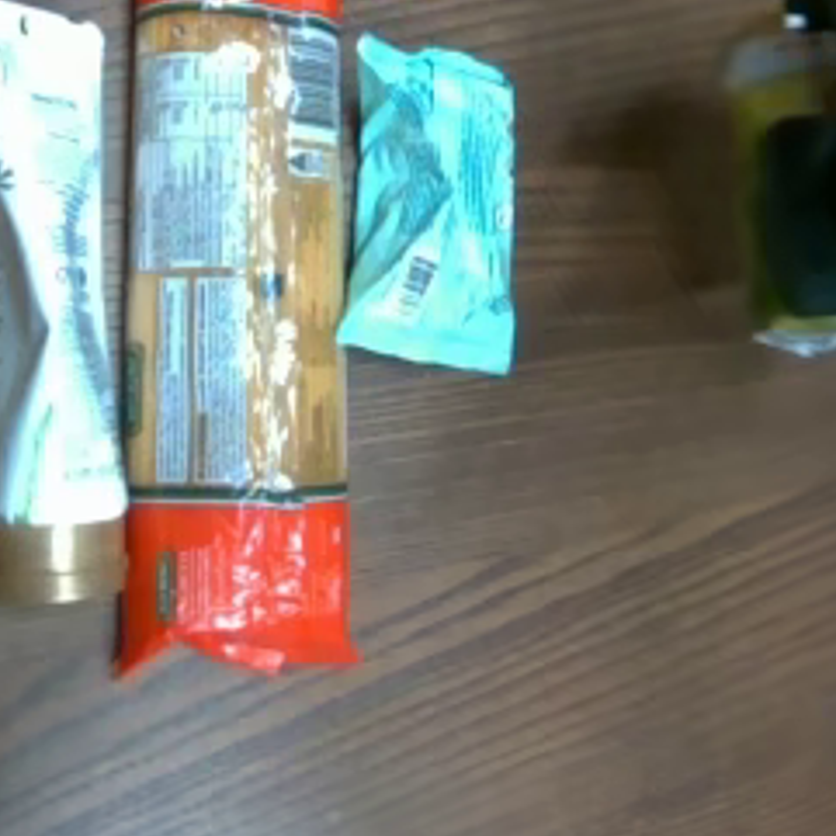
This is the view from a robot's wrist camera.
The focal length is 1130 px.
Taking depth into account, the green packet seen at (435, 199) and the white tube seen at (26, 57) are 163 mm apart.
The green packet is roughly 62 mm across.
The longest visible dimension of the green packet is 124 mm.
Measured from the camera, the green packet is 444 mm away.
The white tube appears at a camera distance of 402 mm.
